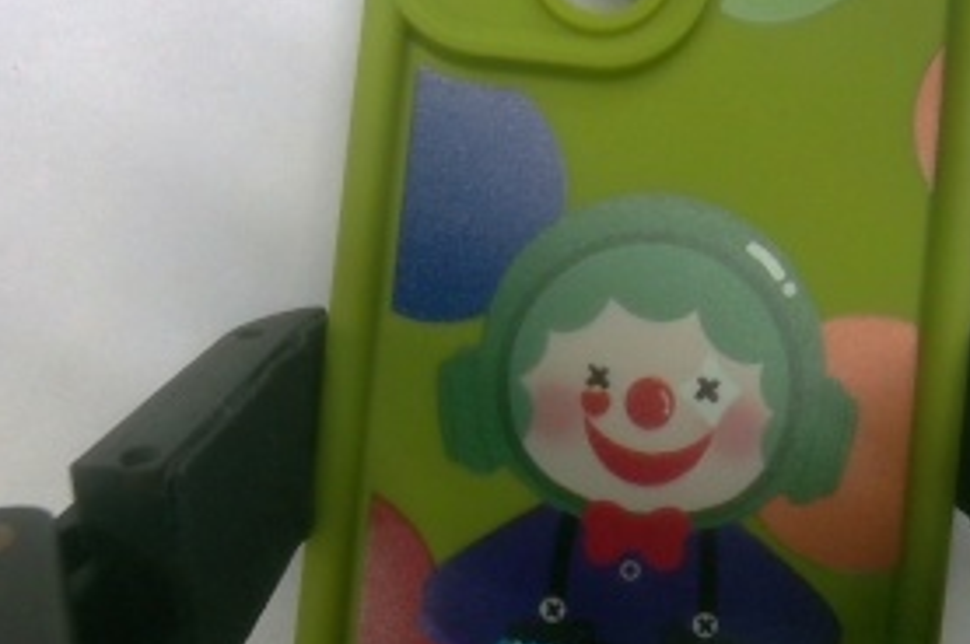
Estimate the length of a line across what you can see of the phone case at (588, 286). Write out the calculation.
Actual span ≈ 6.7 cm
Edges: (338, 264), (969, 321)
Span in pixels = √((969 - 338)² + (321 - 264)²) = 634 px
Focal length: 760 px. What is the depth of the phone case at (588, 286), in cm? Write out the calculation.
Distance = focal length × actual span / span in pixels = 760 × 6.7 / 634 = 8.0 cm
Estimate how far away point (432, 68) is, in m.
0.08
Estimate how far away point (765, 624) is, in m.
0.08
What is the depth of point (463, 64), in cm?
8.1
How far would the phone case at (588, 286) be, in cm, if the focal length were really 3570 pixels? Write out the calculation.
Distance = focal length × actual span / span in pixels = 3570 × 6.7 / 634 = 37.7 cm
